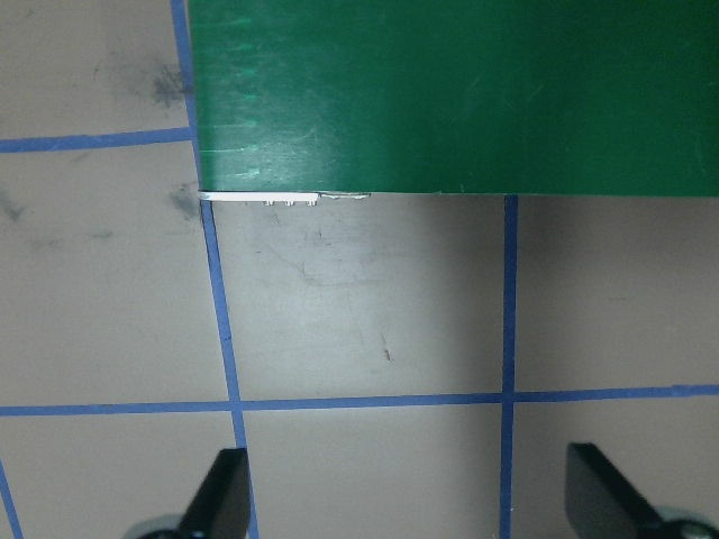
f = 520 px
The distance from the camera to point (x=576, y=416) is 0.454 metres.
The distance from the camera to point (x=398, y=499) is 0.484 metres.
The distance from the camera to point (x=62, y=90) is 0.399 metres.
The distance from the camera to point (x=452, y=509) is 0.484 metres.
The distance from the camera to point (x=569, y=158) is 0.330 metres.
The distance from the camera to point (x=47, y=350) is 0.460 metres.
